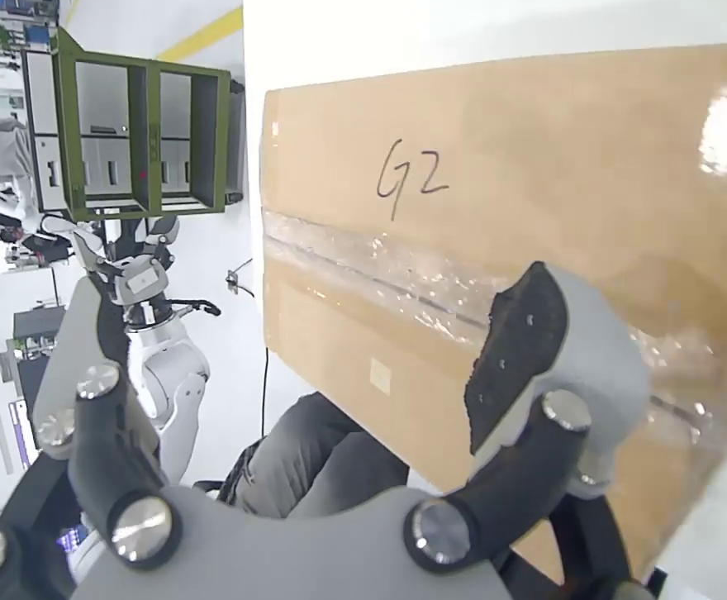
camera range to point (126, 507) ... 6.0 centimetres.
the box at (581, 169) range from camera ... 16.1 centimetres.
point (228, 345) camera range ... 232.8 centimetres.
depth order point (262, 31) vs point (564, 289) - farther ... Point (262, 31).
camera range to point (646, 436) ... 16.8 centimetres.
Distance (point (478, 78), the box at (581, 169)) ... 6.4 centimetres.
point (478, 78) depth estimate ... 18.1 centimetres.
